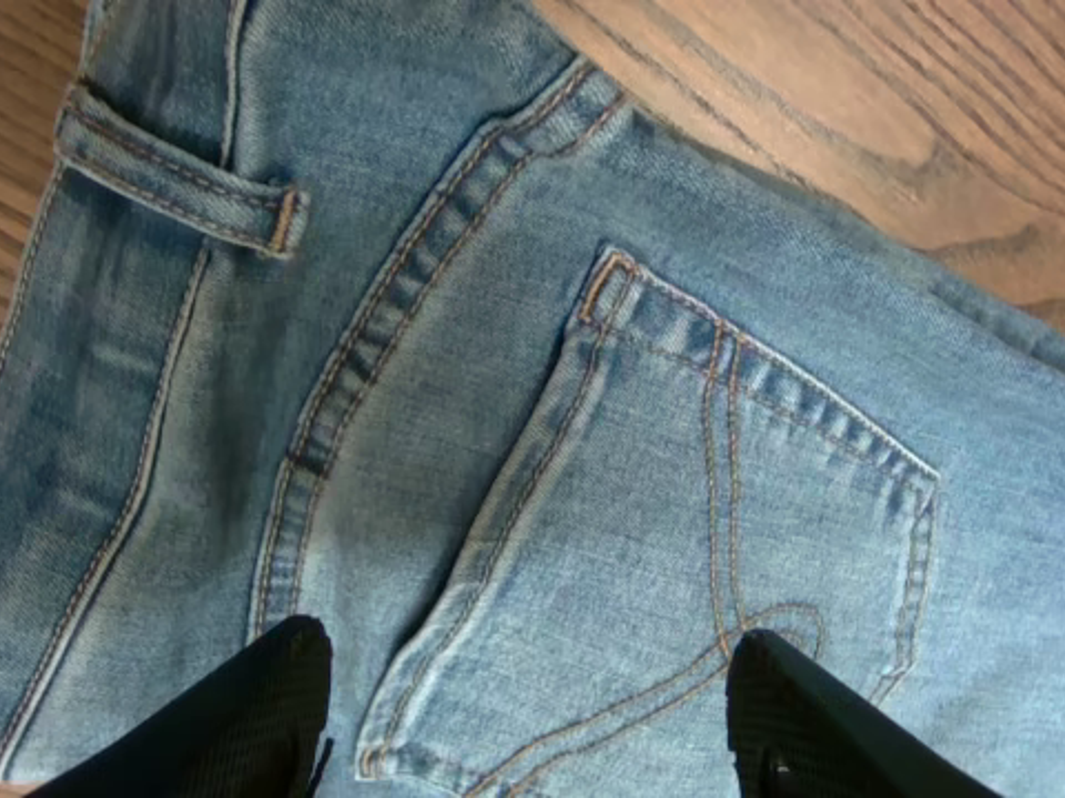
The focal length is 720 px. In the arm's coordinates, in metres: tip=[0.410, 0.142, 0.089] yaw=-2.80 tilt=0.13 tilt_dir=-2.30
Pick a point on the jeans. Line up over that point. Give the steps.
Jeans: at (475, 384)
Going straight down, the gripper lands at: (501, 470)
Error right in the image ≈ -0.004 m
Error up in the image ≈ 0.017 m
Image right, in the arm's axes = (cos(yaw), sin(yaw)) = (cos(-2.80), sin(-2.80)) = (-0.942, -0.335)
Image up, in the arm's axes = (-sin(yaw), cos(yaw)) = (0.335, -0.942)
Move = error right · image right + error up · image up = -0.004 · (-0.942, -0.335) + 0.017 · (0.335, -0.942) = (0.009, -0.015) m
Goal = tip + move = (0.410, 0.142) + (0.009, -0.015) = (0.419, 0.127) m
Length of the move = √(0.009² + (-0.015)²) = 0.017 m
Lined up to begin with (within 0.02 m)? 0.017 < 0.02, so yes
